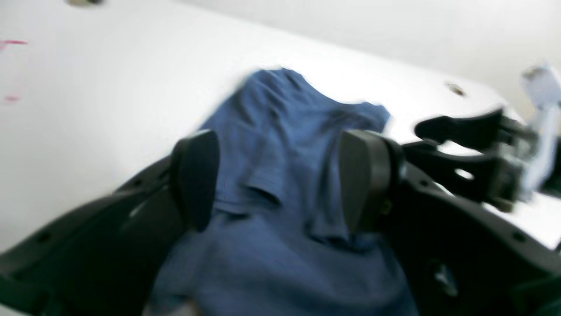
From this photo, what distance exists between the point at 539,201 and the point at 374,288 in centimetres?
42.0

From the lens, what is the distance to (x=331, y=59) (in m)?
0.54

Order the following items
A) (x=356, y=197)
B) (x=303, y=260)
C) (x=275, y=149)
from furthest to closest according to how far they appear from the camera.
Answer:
1. (x=275, y=149)
2. (x=303, y=260)
3. (x=356, y=197)

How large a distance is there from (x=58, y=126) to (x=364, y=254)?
0.38m

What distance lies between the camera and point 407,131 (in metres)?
0.45

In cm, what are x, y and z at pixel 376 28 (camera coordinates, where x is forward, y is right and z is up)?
(58.2, 22.3, 32.4)

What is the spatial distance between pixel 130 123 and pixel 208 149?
0.855ft

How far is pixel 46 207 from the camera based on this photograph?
0.728 feet

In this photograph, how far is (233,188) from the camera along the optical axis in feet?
0.89

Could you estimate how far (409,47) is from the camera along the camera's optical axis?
2.066 feet

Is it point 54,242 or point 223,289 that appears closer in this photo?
point 54,242

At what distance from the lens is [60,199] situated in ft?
0.75

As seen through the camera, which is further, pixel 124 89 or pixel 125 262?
pixel 124 89

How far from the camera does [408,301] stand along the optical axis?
24.4cm

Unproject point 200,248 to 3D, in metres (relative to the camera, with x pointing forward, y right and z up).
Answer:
(0.196, -0.070, -0.073)

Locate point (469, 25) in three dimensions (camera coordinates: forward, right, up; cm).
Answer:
(59.0, 46.3, 34.0)

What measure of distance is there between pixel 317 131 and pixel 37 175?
0.34 metres

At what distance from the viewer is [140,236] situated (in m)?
0.07

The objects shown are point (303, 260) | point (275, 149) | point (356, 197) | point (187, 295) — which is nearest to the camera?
point (356, 197)

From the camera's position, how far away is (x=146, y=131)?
11.78 inches

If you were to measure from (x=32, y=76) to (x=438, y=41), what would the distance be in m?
0.82

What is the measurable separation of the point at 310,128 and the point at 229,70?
180 mm

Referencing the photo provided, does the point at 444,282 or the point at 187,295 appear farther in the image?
the point at 187,295
